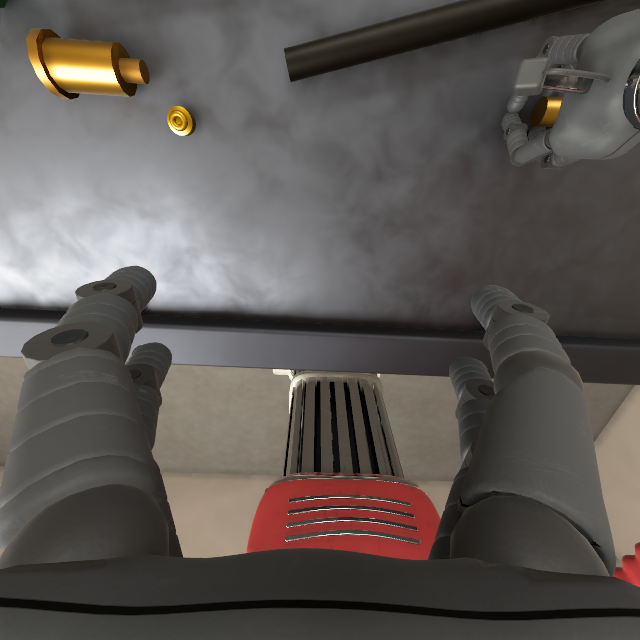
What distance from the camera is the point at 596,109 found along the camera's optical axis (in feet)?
0.724

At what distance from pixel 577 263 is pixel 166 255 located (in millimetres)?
586

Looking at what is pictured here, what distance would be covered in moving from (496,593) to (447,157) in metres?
0.428

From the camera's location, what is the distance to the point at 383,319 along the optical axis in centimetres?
47.4

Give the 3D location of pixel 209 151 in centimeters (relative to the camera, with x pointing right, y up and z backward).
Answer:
(-13.3, 20.4, -36.4)

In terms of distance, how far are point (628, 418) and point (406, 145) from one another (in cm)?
206.5

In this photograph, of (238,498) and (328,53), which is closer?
(328,53)

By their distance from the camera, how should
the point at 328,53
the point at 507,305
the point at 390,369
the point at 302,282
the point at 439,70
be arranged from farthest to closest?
the point at 390,369, the point at 302,282, the point at 439,70, the point at 328,53, the point at 507,305

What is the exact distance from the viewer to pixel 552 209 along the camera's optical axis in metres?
0.396

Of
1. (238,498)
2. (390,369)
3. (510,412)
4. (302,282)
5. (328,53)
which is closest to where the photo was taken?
(510,412)

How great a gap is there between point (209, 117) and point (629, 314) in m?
0.664

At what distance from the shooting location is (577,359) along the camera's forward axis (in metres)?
0.469

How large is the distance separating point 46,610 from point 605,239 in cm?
58.7

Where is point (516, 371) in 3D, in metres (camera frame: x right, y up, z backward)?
(0.049, -0.013, -0.076)

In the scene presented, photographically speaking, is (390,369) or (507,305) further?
(390,369)

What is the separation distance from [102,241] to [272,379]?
1185 mm

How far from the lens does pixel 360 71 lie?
0.328 metres

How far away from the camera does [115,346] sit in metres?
0.075

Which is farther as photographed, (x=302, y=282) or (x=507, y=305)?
(x=302, y=282)

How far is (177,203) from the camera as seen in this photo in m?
0.392

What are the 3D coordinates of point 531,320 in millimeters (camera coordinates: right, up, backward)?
(67, 0, -95)

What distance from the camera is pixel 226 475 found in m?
1.872

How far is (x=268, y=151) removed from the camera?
364mm
